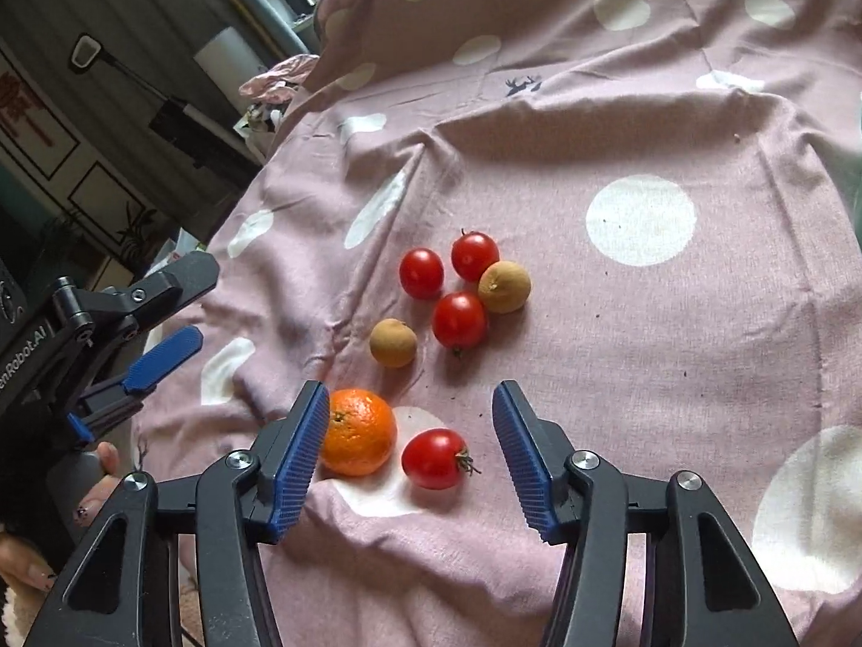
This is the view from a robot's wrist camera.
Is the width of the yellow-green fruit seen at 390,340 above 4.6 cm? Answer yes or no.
No
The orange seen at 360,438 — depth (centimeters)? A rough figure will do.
15 cm
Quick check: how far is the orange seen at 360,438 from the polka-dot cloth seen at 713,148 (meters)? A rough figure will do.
0.26 m
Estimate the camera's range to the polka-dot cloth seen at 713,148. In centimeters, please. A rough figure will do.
16 cm
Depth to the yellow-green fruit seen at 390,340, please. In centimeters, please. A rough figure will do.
19 cm
